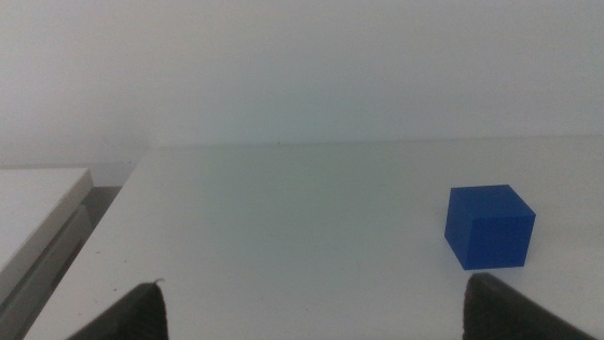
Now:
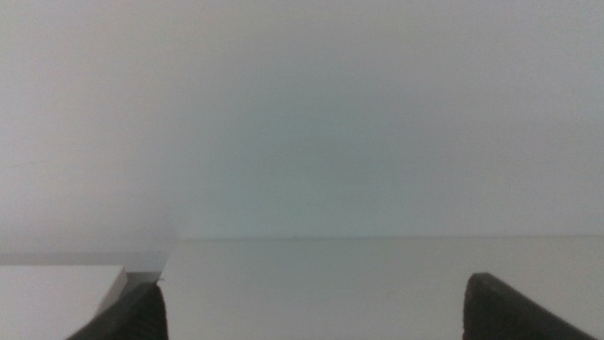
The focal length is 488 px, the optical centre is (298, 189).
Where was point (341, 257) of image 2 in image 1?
[327, 159]
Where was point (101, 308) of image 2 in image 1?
[57, 206]
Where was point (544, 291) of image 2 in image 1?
[549, 183]
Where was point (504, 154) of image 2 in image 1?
[504, 42]
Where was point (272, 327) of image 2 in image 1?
[249, 218]
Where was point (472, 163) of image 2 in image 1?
[470, 52]
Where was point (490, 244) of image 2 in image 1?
[488, 146]
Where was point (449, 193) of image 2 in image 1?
[444, 89]
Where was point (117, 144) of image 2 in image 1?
[74, 30]
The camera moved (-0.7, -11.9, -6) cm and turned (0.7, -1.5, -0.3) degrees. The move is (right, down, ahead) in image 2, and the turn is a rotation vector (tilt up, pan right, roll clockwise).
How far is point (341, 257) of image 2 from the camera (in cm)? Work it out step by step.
Same point in image 1: (327, 159)
Lens distortion: small
Without the rotation = (327, 159) rotated by (-0.7, 1.5, 0.3) degrees = (340, 165)
Shift in y = 165 − 257 = -92 px
Pixels from centre = 165 − 189 = -24 px
Depth = (focal length × move down − pixels from centre × move ahead) ÷ shift = (488 × (-11.9) − (-24) × (-6)) ÷ (-92) = (-5807.2 − 144) ÷ (-92) = -5951.2 ÷ (-92) = 64.7 cm
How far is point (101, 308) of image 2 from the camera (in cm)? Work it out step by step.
Same point in image 1: (57, 206)
Lens distortion: small
Without the rotation = (57, 206) rotated by (-0.7, 1.5, 0.3) degrees = (72, 211)
Shift in y = 211 − 308 = -97 px
Pixels from centre = 211 − 189 = 22 px
Depth = (focal length × move down − pixels from centre × move ahead) ÷ shift = (488 × (-11.9) − 22 × (-6)) ÷ (-97) = (-5807.2 − (-132)) ÷ (-97) = -5675.2 ÷ (-97) = 58.5 cm
